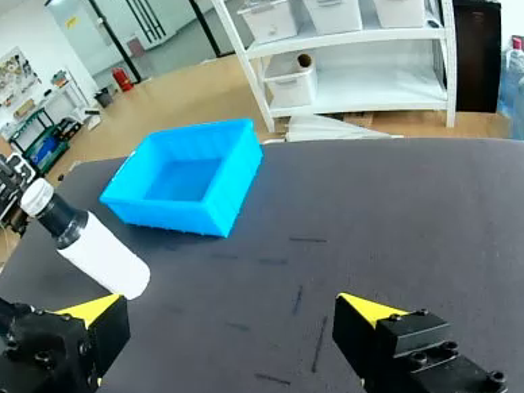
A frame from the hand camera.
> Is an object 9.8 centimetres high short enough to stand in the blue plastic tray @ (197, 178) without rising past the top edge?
nope
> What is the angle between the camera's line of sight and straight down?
46°
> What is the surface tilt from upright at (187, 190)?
89°
